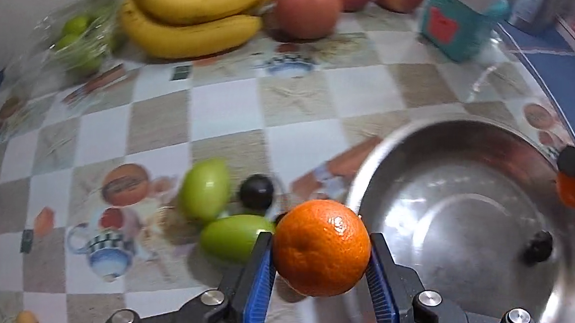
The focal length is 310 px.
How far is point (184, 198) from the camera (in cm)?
19.5
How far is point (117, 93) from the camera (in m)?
0.276
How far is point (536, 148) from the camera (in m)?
0.232
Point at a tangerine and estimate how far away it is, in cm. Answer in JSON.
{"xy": [321, 241], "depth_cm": 9.7}
